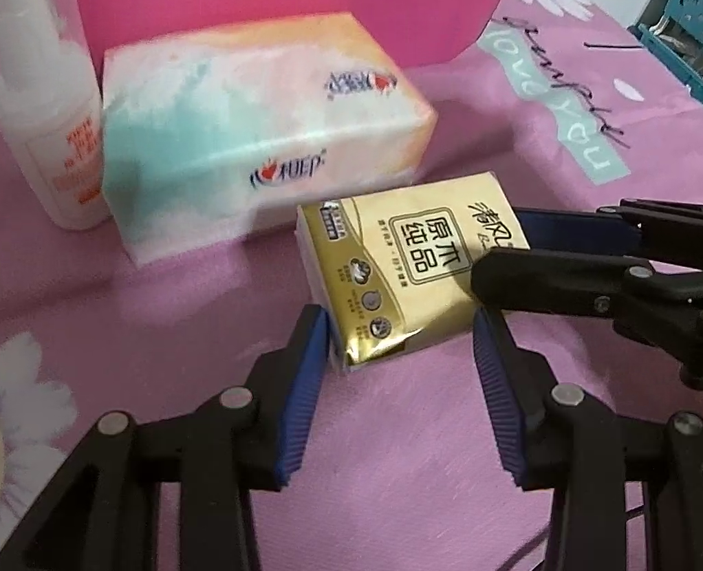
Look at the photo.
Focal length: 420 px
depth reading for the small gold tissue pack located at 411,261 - 126 millimetres
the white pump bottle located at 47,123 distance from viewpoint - 109 millimetres
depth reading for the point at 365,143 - 149 millimetres
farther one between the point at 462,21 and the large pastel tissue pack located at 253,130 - the point at 462,21
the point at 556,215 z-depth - 144 millimetres
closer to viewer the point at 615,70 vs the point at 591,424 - the point at 591,424
